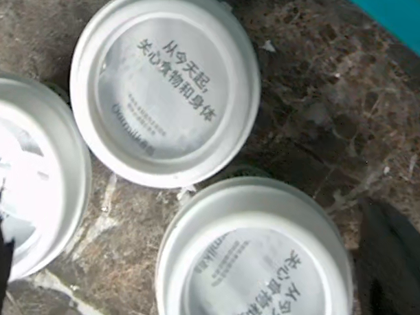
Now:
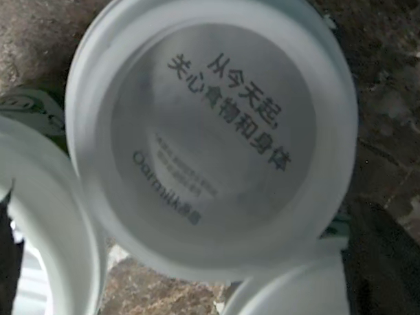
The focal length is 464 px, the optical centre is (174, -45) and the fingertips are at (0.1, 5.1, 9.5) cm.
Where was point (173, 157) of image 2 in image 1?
[138, 107]
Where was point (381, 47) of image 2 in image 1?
[308, 67]
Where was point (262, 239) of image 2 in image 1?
[192, 165]
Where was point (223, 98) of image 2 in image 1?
[172, 70]
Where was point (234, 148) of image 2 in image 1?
[178, 105]
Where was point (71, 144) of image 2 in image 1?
[73, 92]
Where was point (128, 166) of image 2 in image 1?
[109, 114]
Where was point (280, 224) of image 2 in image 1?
[204, 155]
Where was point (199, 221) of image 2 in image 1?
[153, 152]
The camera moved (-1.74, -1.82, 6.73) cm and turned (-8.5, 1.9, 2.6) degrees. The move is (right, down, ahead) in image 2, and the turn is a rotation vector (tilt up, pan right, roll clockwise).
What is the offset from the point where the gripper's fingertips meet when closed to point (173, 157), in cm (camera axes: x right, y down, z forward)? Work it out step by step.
In image 1: (138, 107)
Lens distortion: small
Corrected for the turn = (138, 107) rotated by (8.5, -1.9, -2.6) degrees = (129, 36)
Shift in y = 36 − 157 = -121 px
Pixels from centre = 36 − (-45) = 81 px
Depth = (focal length × move down − pixels from centre × move ahead) ÷ shift = (464 × (-1.82) − 81 × 6.73) ÷ (-121) = (-844.48 − 545.13) ÷ (-121) = -1389.61 ÷ (-121) = 11.5 cm
Right of the camera ≈ 0.0 cm
Down from the camera ≈ 4.6 cm
From the fingertips = (right, down, depth) − fingertips = (0.0, 4.6, 11.5) − (0.1, 5.1, 9.5) = (-0.1, -0.5, 2.0) cm
Between the fingers? no
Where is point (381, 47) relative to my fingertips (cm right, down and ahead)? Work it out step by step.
In image 1: (308, 67)
Lens distortion: small
Corrected for the turn = (308, 67) rotated by (8.5, -1.9, -2.6) degrees = (292, -10)
Shift in x = 292 − 381 = -89 px
Pixels from centre = 292 − 174 = 118 px
Depth = (focal length × move right − pixels from centre × move ahead) ÷ shift = (464 × (-1.74) − 118 × 6.73) ÷ (-89) = (-807.36 − 794.14) ÷ (-89) = -1601.5 ÷ (-89) = 18.0 cm
Right of the camera ≈ 8.0 cm
Down from the camera ≈ 3.3 cm
From the fingertips = (right, down, depth) − fingertips = (8.0, 3.3, 18.0) − (0.1, 5.1, 9.5) = (7.9, -1.8, 8.5) cm
Between the fingers? no
